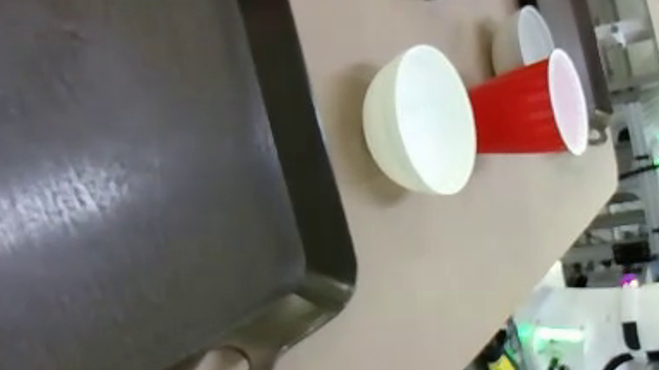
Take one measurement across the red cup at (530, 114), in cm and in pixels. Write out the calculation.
Actual size ≈ 7.3 cm
Edges: (523, 68), (536, 151)
Size in the image = √((536 − 523)² + (151 − 68)²) = 84 px
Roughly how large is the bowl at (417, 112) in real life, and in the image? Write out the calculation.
Actual size ≈ 10.5 cm
Edges: (419, 45), (419, 191)
Size in the image = 191 − 45 = 146 px
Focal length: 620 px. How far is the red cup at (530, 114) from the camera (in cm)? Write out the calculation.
Depth = focal length × actual size ÷ size in the image = 620 × 7.3 ÷ 84 = 53.9 cm
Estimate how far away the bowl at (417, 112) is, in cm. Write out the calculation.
Depth = focal length × actual size ÷ size in the image = 620 × 10.5 ÷ 146 = 44.6 cm
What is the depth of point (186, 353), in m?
0.318
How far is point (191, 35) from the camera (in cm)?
34.1
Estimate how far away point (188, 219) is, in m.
0.330
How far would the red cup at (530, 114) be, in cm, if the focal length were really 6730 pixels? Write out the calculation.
Depth = focal length × actual size ÷ size in the image = 6730 × 7.3 ÷ 84 = 584.9 cm
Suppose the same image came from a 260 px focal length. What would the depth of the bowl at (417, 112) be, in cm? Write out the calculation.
Depth = focal length × actual size ÷ size in the image = 260 × 10.5 ÷ 146 = 18.7 cm
